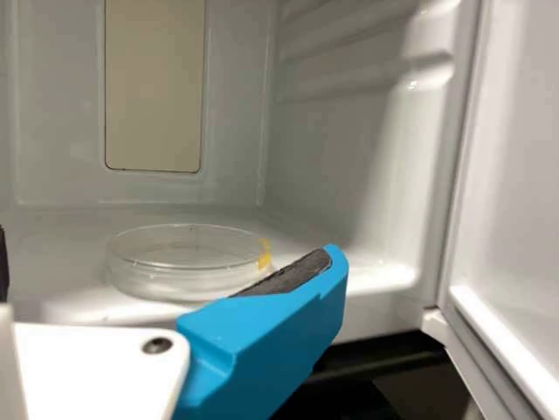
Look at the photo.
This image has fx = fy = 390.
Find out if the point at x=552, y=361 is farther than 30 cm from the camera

No.

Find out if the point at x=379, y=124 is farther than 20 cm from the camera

Yes.

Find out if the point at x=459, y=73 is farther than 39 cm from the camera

No.

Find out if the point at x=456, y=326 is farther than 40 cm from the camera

No.

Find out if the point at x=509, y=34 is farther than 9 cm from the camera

Yes.

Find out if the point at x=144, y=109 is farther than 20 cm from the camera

Yes.

